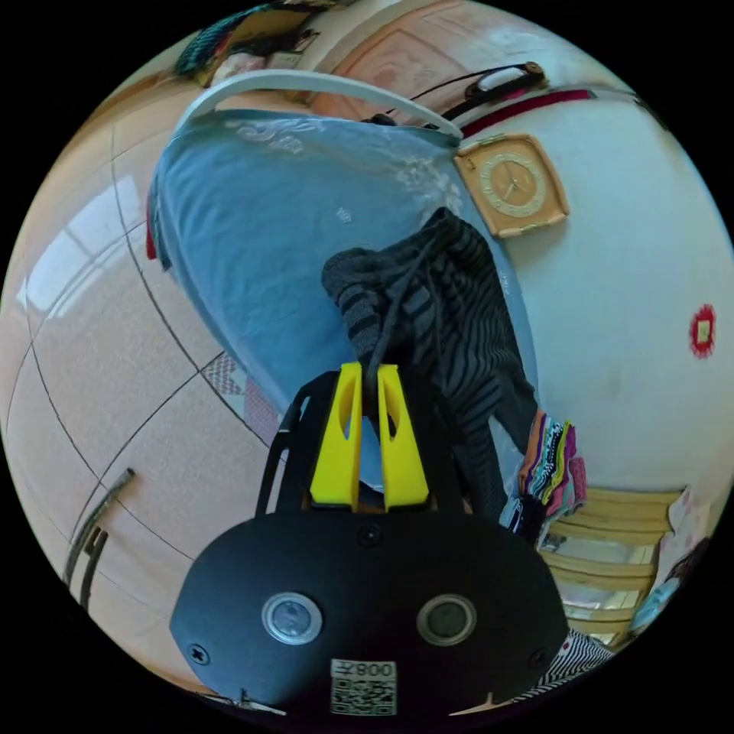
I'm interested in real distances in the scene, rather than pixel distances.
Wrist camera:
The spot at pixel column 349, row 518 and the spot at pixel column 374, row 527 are 7 millimetres apart.
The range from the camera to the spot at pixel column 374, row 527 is 49 millimetres.
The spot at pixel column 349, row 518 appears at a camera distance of 51 millimetres.
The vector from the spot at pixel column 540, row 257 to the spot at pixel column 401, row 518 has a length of 1229 millimetres.
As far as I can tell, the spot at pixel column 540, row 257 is 748 millimetres from the camera.
